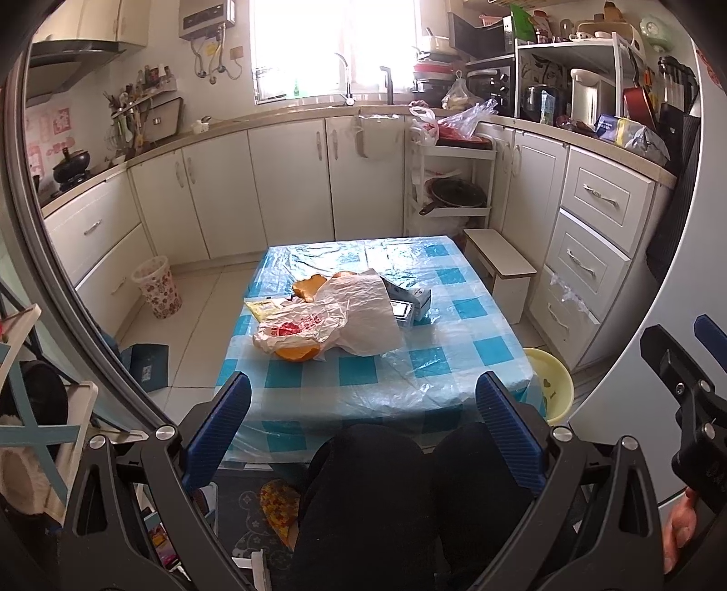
Could you check which is nearer to the camera, the patterned waste basket near (157, 290) or the yellow wrapper near (263, 309)?

The yellow wrapper.

Guess how far the blue checked cloth near (455, 363) is from the lens.

16.0 inches.

What distance separates the white plastic bag near (358, 314) from the yellow bin near (550, 382)?

23.0 inches.

the depth at the yellow bin near (550, 382)?

23.8 inches.

Tell me how far into the scene the white plastic bag near (358, 314) sits, measured from the camera.

16.4 inches.

What is the distance between the camera and the small blue carton near (409, 304)?

17.6 inches.

Quick one: depth of the white stool near (499, 268)?

36.5 inches.

